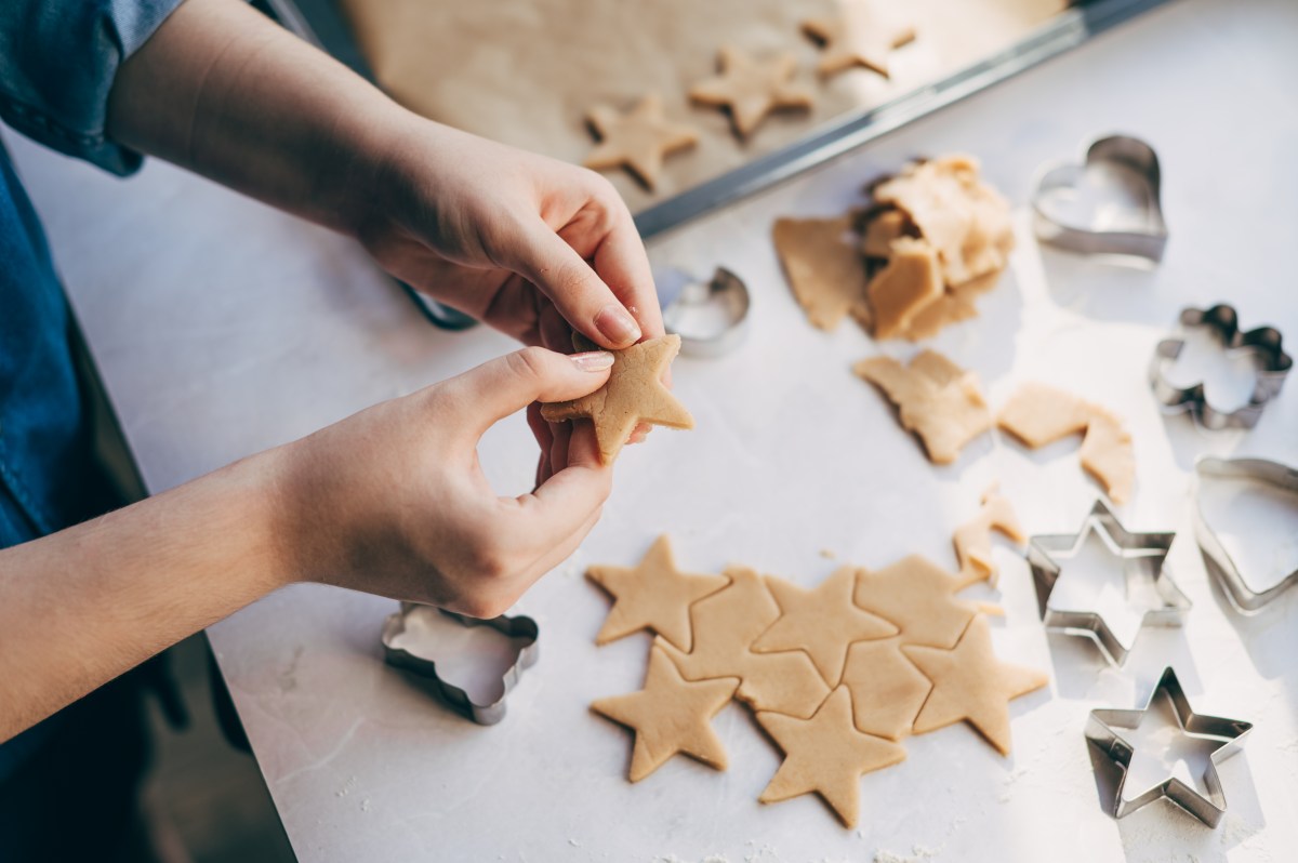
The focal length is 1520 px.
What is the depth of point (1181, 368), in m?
0.743
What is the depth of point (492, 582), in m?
0.573
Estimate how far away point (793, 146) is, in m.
0.823
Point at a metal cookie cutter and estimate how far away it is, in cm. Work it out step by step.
Pixel: (1169, 784)
Opposite edges: (1086, 725), (1220, 780)
Span in pixels = √((1220 − 1086)² + (780 − 725)²) = 145 px
Physical span ≈ 6.0 cm
Depth = focal length × physical span ÷ span in pixels = 1520 × 6.0 ÷ 145 = 62.9 cm
